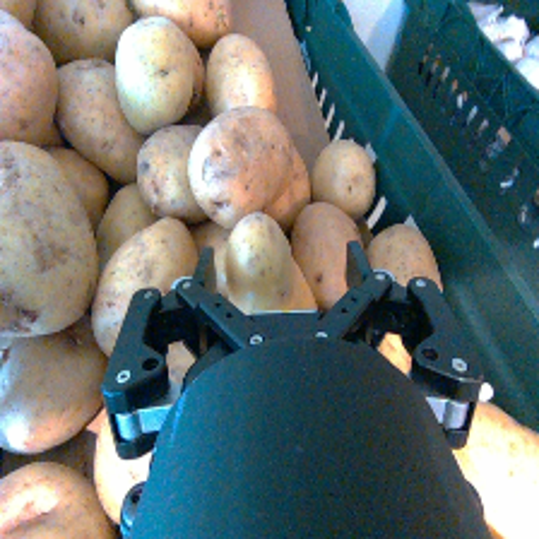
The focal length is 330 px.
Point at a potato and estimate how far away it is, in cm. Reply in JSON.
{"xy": [90, 116], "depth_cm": 27.9}
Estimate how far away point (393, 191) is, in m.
0.313
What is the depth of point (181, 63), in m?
0.269
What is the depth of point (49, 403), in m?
0.202
